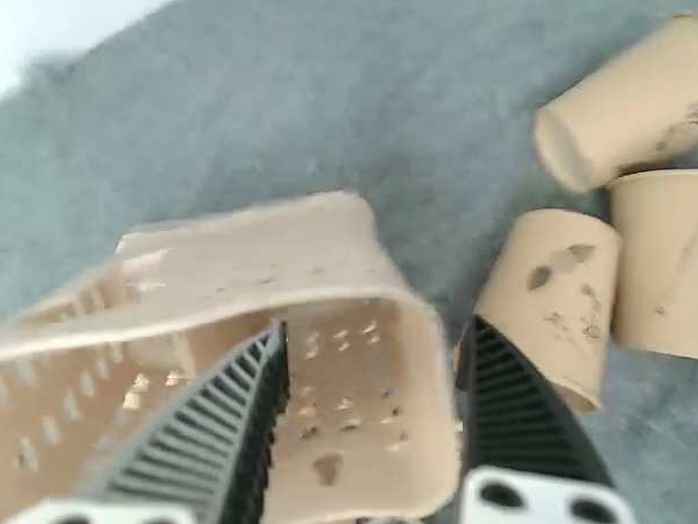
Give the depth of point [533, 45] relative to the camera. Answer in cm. 33.8 cm.
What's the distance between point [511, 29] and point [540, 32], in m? Roughly 0.018 m in a straight line.
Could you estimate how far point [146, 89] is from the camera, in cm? Maybe 34.8 cm.
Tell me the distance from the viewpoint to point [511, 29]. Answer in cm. Roughly 34.2 cm.
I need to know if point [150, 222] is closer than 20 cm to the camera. no
